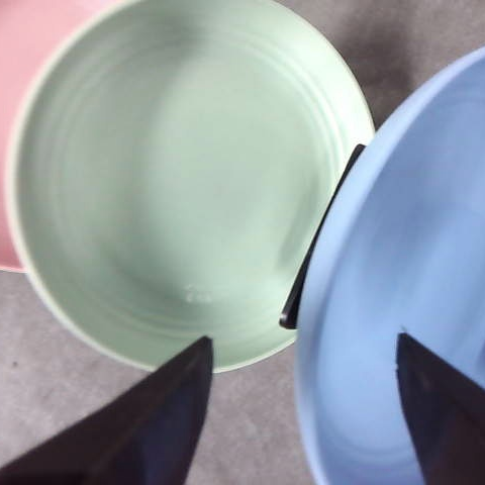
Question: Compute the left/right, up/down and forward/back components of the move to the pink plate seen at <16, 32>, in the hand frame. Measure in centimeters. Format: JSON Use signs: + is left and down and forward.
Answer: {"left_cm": 18.1, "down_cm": -9.1, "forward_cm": 21.3}

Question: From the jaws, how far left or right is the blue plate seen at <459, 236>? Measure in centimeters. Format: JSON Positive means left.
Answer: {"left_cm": -7.0}

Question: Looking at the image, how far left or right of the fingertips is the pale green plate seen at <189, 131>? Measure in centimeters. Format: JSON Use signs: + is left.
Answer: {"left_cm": 6.1}

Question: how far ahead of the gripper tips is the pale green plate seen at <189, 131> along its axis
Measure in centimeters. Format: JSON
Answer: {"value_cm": 14.7}

